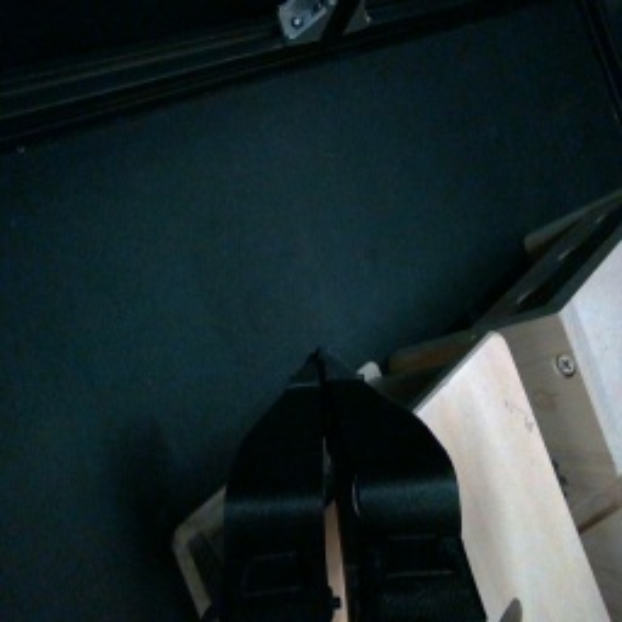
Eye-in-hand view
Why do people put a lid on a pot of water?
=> A lid keeps the heat in so the water boils faster.
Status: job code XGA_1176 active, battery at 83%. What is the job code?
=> The job code is XGA_1176.
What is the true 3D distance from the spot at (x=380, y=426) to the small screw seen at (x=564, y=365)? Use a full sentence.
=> Taking depth into account, the spot at (x=380, y=426) and the small screw seen at (x=564, y=365) are 12.3 cm apart.
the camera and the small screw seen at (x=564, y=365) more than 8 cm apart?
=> yes
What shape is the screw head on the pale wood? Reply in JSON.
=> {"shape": "round"}
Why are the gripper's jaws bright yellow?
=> They're black, not yellow
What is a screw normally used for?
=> Fastening parts together
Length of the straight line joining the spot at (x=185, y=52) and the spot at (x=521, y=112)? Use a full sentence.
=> In the real scene, the spot at (x=185, y=52) and the spot at (x=521, y=112) are separated by 31.6 cm, point to point.
